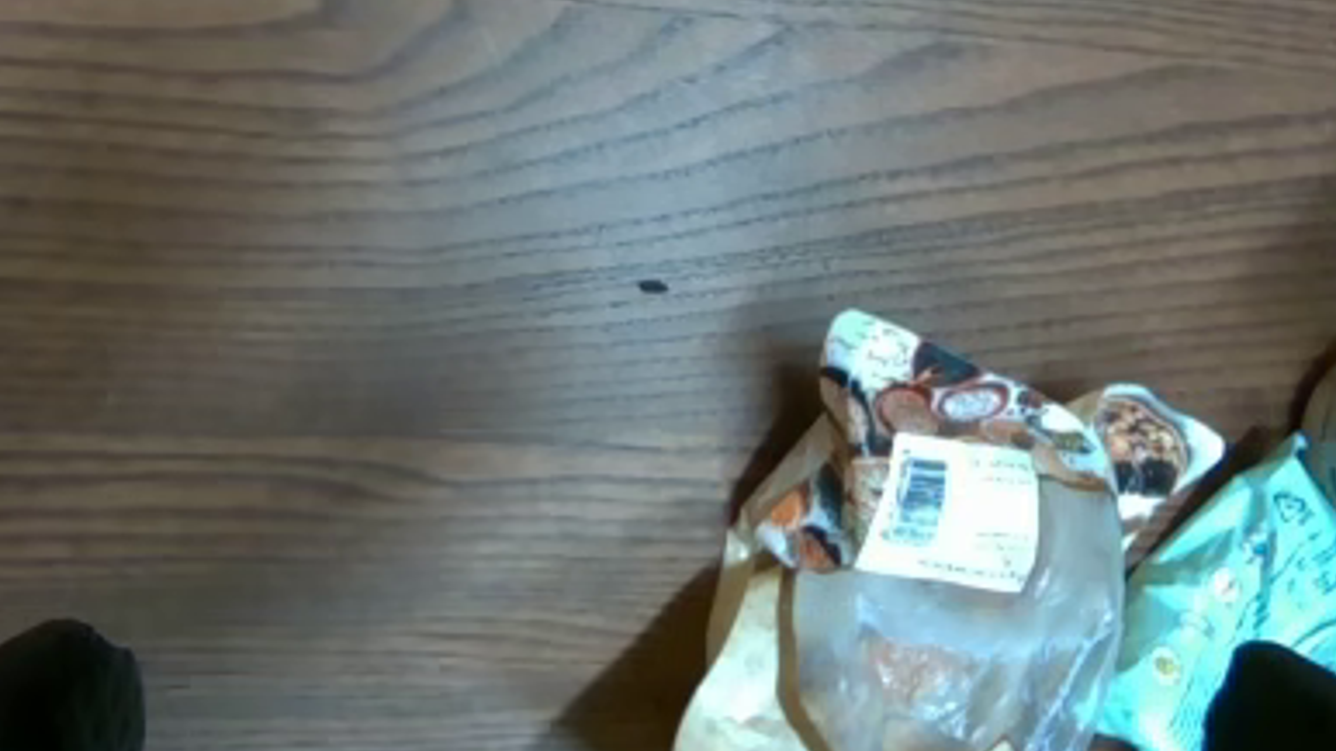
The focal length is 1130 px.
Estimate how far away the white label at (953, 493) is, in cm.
29.3
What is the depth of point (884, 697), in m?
0.308
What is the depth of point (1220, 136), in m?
0.361
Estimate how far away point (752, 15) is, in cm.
32.5
